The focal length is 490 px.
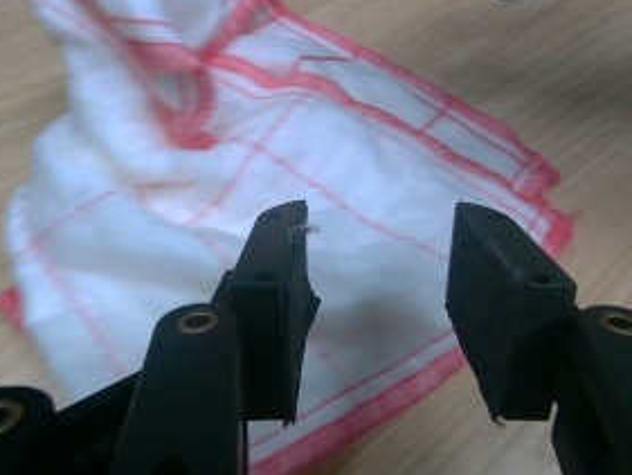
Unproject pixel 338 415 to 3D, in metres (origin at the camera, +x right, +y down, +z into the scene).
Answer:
(0.006, 0.046, 0.126)

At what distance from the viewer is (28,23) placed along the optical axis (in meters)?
0.231

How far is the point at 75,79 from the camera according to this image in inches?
5.96

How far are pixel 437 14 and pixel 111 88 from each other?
0.503ft

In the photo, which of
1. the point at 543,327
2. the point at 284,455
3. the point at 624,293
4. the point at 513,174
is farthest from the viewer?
the point at 513,174

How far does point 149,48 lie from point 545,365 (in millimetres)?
137

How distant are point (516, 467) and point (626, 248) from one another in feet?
0.263

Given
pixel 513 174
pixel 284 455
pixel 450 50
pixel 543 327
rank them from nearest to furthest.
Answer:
pixel 543 327 < pixel 284 455 < pixel 513 174 < pixel 450 50

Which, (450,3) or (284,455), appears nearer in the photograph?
(284,455)

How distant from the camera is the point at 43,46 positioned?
0.221m

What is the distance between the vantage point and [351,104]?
0.578 feet

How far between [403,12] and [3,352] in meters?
0.208

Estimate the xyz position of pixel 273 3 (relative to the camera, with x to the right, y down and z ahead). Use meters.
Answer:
(-0.019, -0.105, 0.218)

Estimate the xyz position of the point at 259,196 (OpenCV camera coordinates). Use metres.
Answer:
(-0.016, -0.012, 0.142)

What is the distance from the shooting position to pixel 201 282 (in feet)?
0.412

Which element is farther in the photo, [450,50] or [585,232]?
[450,50]

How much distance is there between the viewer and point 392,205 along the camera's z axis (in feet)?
0.478

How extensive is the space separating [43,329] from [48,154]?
0.175ft

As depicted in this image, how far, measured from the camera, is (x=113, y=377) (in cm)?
11.3

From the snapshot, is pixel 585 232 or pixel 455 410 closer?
pixel 455 410

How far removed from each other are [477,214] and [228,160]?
7.9 cm

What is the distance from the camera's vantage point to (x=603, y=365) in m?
0.060

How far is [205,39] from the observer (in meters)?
0.174
